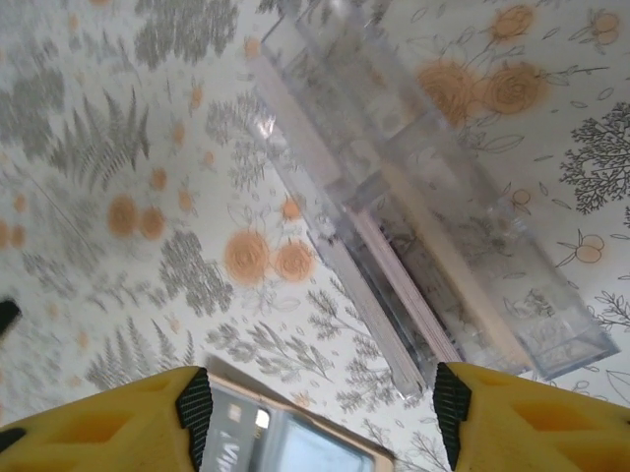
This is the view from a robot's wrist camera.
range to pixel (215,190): 309mm
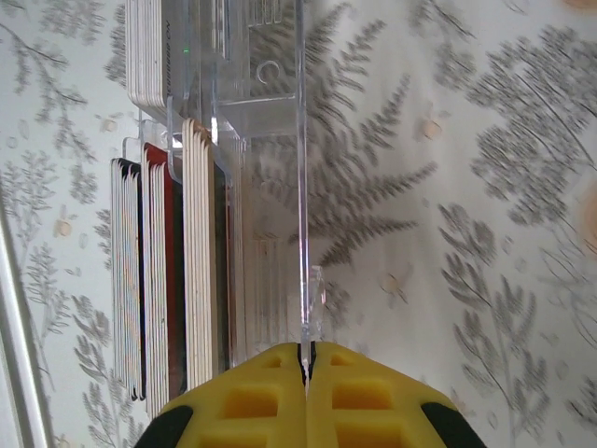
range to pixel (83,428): 203mm
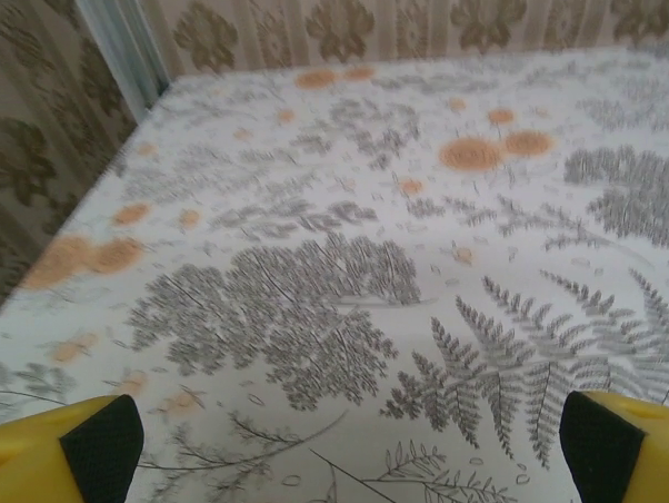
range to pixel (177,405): 196mm
